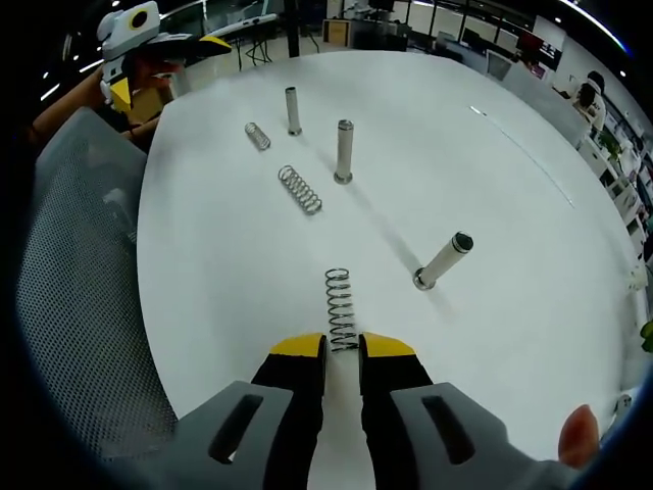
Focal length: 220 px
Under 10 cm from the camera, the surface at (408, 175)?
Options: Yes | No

No

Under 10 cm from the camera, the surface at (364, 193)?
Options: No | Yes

No

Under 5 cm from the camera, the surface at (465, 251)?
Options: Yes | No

No

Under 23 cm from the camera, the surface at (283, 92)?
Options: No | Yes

No

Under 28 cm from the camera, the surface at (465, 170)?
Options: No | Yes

Yes

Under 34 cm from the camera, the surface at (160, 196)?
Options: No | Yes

Yes

